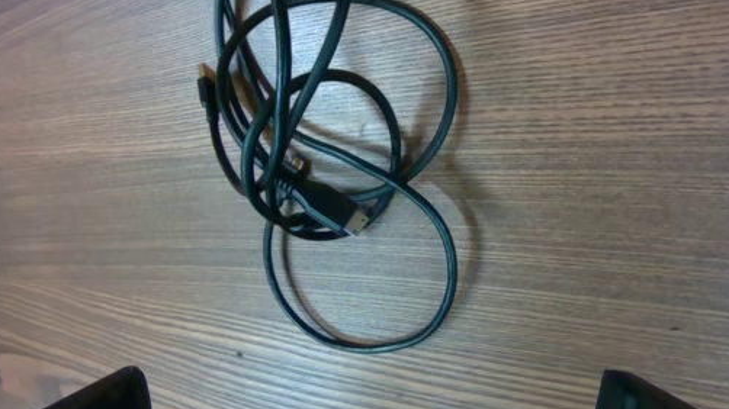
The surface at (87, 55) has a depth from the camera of thirty-seven centimetres.
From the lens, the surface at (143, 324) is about forty-one centimetres away.
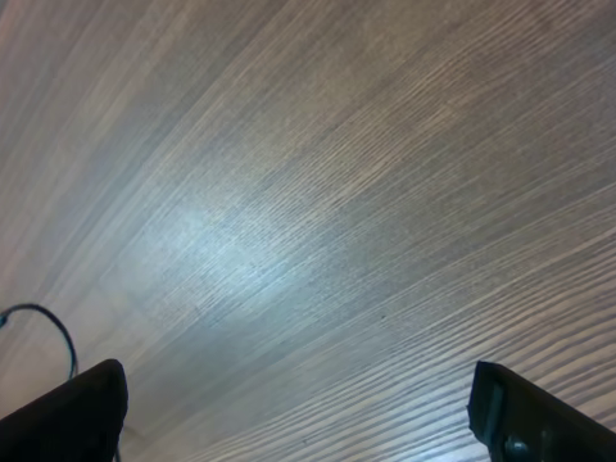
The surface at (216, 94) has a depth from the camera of thirty-six centimetres.
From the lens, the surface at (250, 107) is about thirty-five centimetres away.
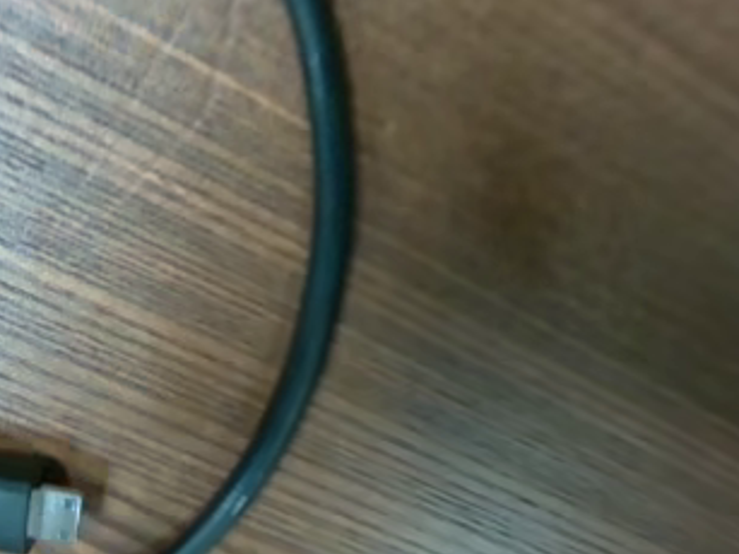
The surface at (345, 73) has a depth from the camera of ten centimetres.
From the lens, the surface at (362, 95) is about eleven centimetres away.
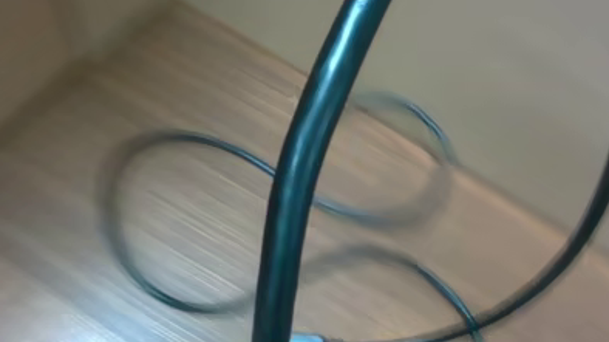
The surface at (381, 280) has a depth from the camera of thirty-nine centimetres.
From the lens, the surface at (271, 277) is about seven centimetres away.
